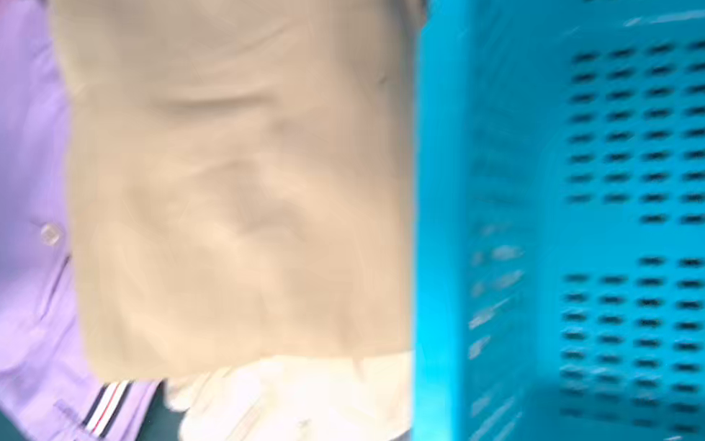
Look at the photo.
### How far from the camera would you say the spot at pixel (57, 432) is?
31.6 centimetres

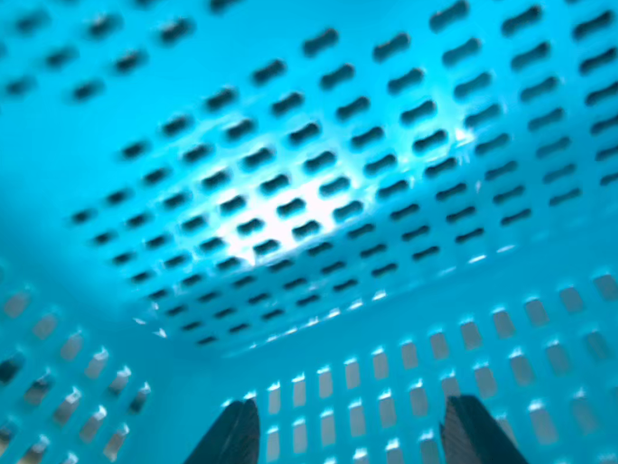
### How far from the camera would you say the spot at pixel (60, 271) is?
16.4 centimetres

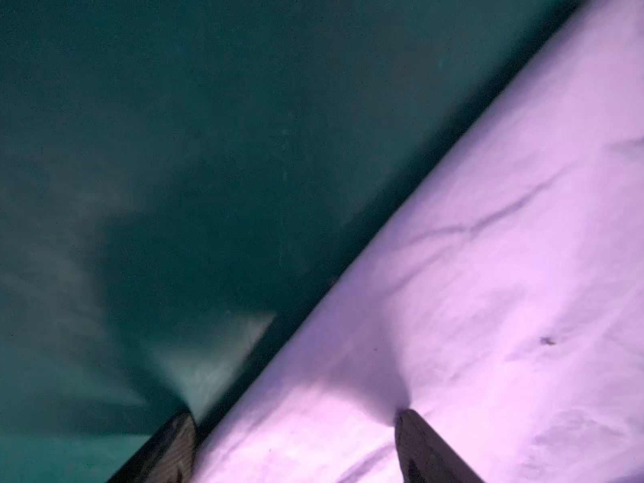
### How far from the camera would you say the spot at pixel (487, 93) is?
7.3 centimetres

